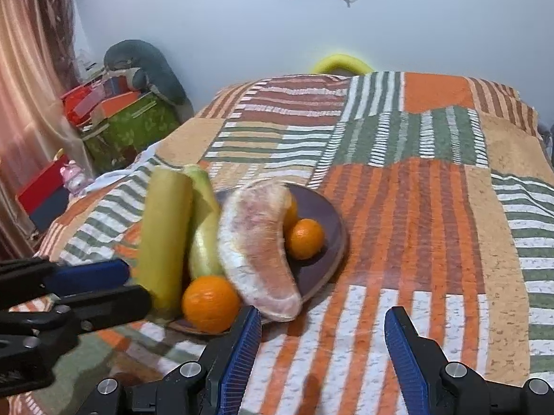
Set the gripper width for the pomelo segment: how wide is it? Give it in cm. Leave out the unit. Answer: 4.5
